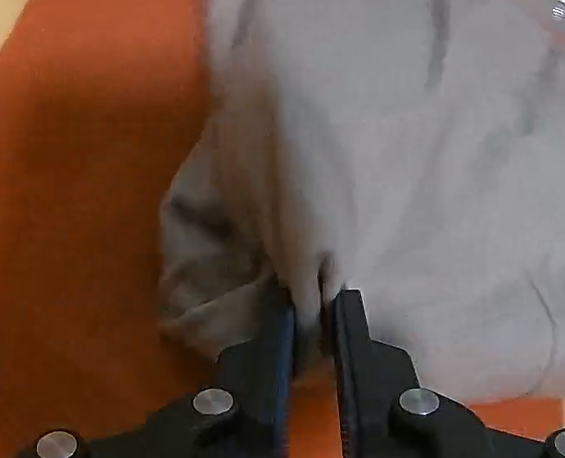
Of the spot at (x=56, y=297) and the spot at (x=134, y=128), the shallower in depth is the spot at (x=56, y=297).
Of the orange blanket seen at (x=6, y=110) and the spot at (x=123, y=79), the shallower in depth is the orange blanket seen at (x=6, y=110).
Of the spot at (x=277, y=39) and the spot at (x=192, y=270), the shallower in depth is the spot at (x=192, y=270).
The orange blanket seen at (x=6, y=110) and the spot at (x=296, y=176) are 9 cm apart.
